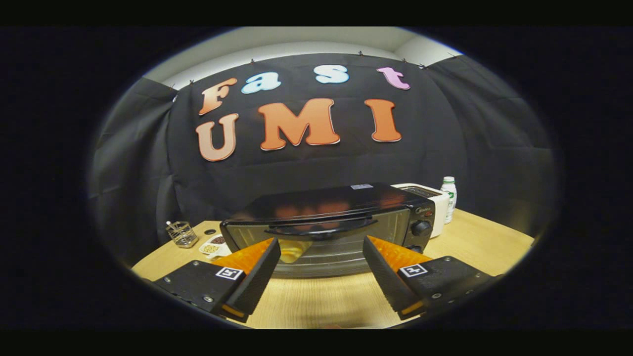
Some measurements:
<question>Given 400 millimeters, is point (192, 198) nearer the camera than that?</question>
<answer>no</answer>
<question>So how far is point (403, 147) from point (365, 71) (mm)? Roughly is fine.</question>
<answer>532 millimeters</answer>
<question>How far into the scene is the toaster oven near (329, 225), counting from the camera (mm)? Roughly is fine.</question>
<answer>230 millimeters</answer>
